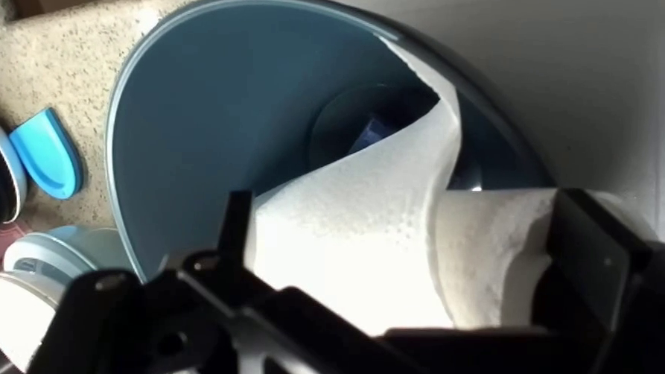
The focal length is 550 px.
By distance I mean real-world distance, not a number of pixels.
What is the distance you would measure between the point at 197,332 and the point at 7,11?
61.9cm

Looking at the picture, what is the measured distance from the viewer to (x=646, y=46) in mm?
278

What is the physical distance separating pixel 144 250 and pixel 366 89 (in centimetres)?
18.5

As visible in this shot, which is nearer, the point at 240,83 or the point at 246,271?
the point at 246,271

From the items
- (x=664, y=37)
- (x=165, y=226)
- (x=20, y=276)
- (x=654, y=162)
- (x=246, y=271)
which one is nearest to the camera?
(x=246, y=271)

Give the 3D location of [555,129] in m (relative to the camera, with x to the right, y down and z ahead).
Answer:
(0.128, -0.034, 0.321)

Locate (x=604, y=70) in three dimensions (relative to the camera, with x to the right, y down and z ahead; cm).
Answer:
(14.3, -6.2, 29.3)

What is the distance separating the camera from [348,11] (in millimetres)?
215

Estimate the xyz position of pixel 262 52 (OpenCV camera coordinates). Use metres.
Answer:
(-0.041, -0.079, 0.315)

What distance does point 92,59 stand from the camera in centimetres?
52.0

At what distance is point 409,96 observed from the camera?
35.4 cm

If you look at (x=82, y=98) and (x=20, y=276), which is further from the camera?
(x=82, y=98)

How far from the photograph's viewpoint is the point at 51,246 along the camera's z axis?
20.37 inches

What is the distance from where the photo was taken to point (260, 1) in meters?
0.232

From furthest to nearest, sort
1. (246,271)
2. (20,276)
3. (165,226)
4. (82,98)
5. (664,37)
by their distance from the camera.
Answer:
(82,98), (20,276), (165,226), (664,37), (246,271)

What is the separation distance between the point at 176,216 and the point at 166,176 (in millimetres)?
32

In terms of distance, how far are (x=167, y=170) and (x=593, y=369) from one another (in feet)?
1.038

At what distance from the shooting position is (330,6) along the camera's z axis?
218 mm

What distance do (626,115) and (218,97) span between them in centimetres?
23.2

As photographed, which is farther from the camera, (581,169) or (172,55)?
(581,169)

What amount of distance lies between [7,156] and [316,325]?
68.0 cm

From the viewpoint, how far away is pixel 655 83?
283mm

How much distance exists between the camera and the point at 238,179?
39.1 cm
